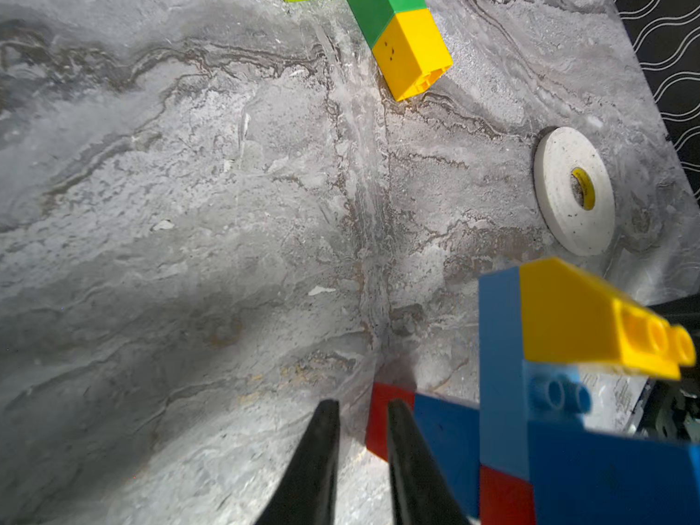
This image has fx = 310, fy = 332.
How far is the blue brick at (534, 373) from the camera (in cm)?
9.8
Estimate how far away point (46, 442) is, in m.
0.113
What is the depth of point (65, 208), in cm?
12.7
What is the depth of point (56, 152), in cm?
12.9
